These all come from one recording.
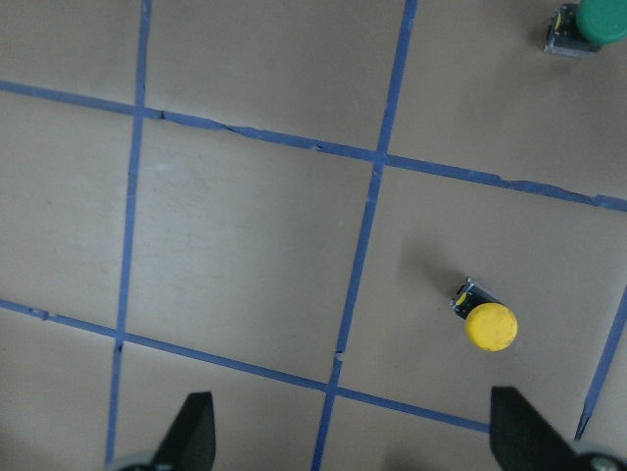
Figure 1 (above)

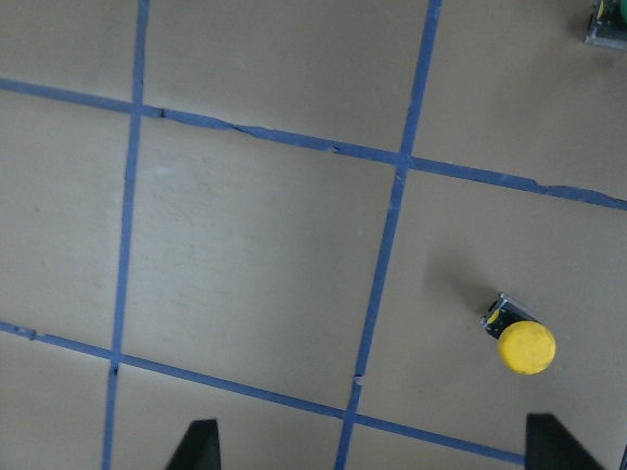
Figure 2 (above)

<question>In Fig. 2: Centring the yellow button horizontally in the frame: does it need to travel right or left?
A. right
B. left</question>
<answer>B</answer>
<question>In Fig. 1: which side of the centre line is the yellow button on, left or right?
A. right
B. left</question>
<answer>A</answer>
